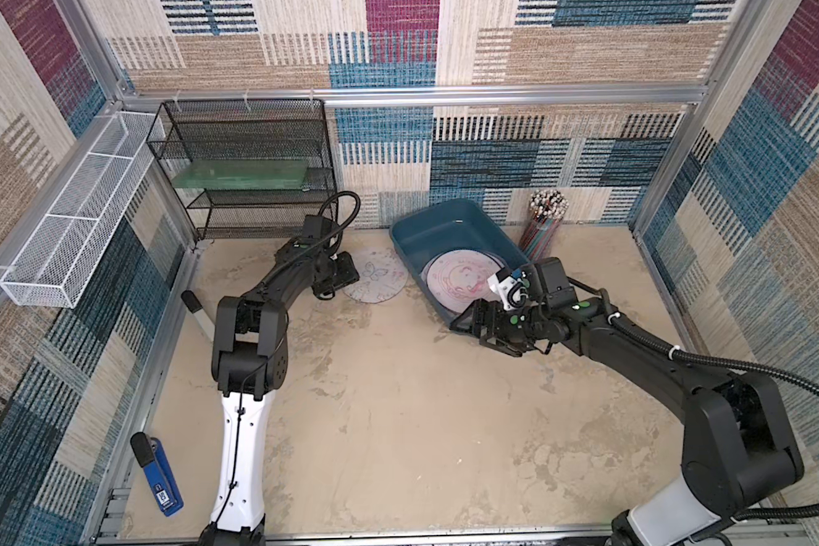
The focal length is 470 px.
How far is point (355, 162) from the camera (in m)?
1.115
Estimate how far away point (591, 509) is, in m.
0.809
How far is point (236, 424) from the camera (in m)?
0.650
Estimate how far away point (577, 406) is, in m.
0.928
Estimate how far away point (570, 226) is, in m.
1.258
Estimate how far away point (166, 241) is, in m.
1.168
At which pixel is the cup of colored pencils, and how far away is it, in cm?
(548, 206), 102.9 cm
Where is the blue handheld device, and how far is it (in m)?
(149, 450), 0.837 m
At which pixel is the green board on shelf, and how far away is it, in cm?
(202, 175), 99.7 cm
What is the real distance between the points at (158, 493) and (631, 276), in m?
1.112
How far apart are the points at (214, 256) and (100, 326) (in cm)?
35.4
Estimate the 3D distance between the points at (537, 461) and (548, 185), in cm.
66.7
